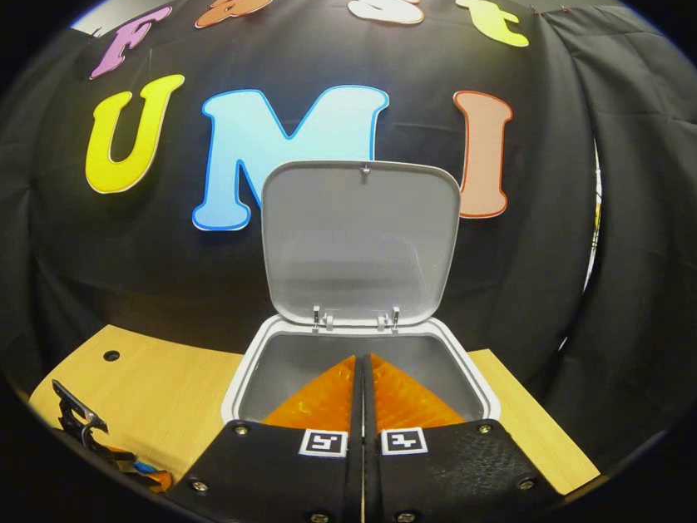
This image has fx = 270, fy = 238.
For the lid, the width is 18.3 cm.
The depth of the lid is 23.3 cm.
